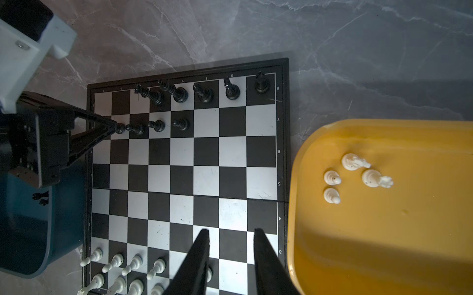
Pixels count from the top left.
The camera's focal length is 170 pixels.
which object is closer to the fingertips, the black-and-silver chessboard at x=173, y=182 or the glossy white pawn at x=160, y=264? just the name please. The black-and-silver chessboard.
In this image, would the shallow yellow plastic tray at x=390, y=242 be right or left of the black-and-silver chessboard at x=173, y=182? Right.
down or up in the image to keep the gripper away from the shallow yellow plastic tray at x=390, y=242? Up.
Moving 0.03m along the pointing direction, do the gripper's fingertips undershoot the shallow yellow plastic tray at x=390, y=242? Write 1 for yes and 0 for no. 1
